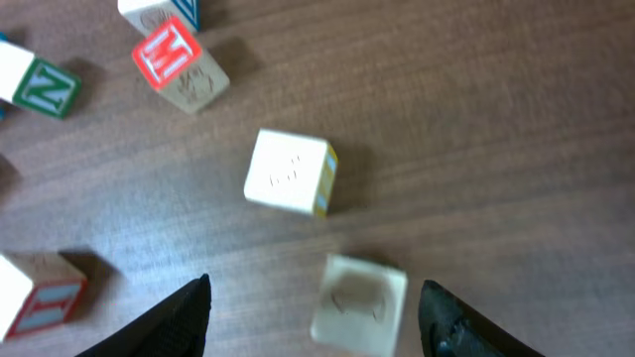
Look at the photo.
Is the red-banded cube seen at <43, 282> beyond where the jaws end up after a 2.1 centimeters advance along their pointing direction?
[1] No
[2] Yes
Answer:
[2] Yes
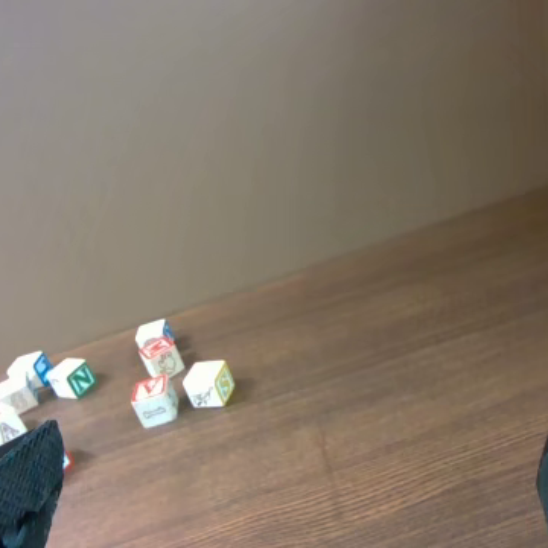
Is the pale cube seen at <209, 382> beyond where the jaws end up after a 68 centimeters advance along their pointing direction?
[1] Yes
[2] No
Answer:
[2] No
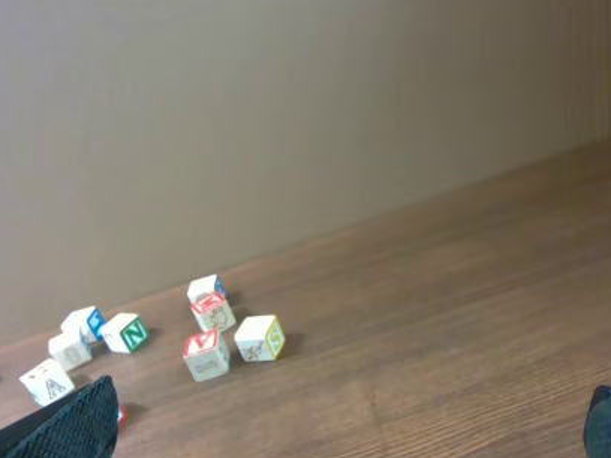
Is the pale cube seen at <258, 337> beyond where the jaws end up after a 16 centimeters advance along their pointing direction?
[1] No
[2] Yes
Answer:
[2] Yes
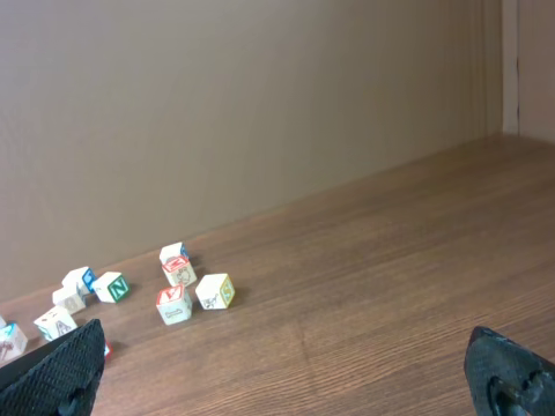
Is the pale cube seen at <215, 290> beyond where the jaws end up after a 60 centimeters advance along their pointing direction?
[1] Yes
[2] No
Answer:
[2] No
